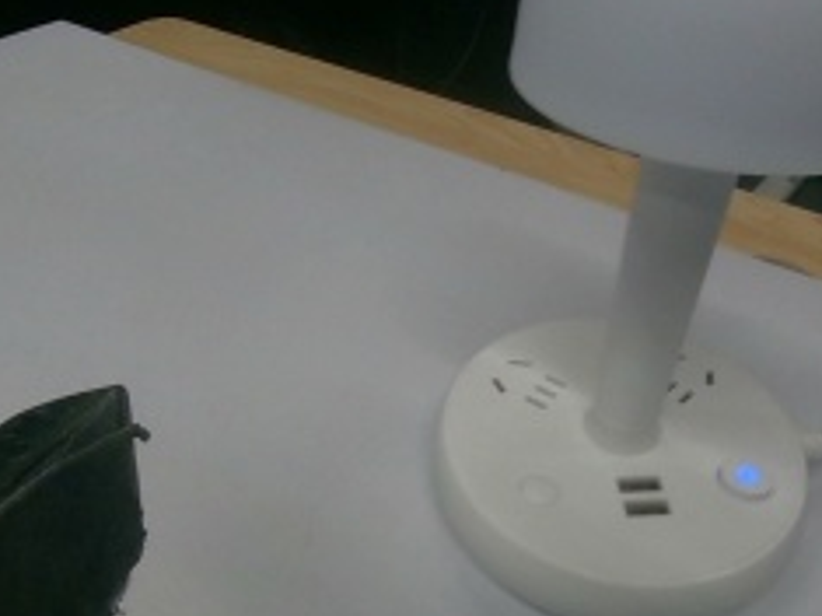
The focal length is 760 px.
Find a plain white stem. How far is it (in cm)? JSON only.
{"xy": [680, 208], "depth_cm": 17.9}
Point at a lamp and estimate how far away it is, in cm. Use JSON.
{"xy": [743, 64], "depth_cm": 13.0}
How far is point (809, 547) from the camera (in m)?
0.247
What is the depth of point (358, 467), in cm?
26.9
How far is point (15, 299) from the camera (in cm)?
33.1
